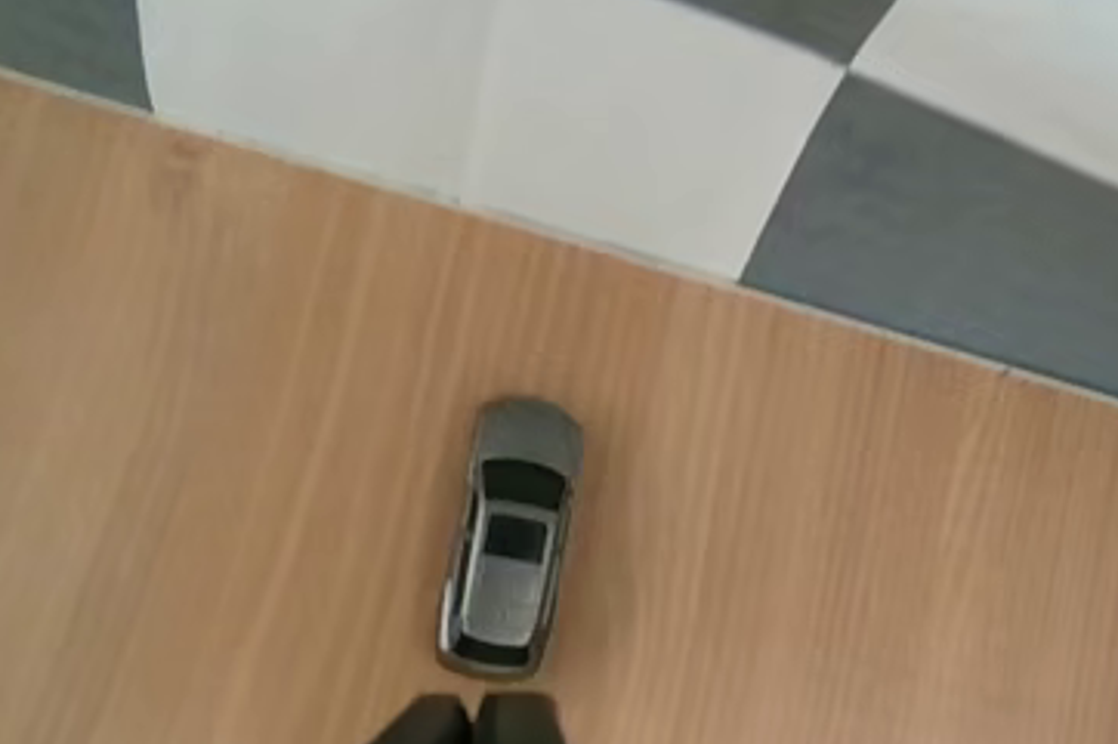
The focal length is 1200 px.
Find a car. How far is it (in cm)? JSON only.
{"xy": [501, 588], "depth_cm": 27.2}
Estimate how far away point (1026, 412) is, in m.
0.326
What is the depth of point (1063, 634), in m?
0.315
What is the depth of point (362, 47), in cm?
27.6
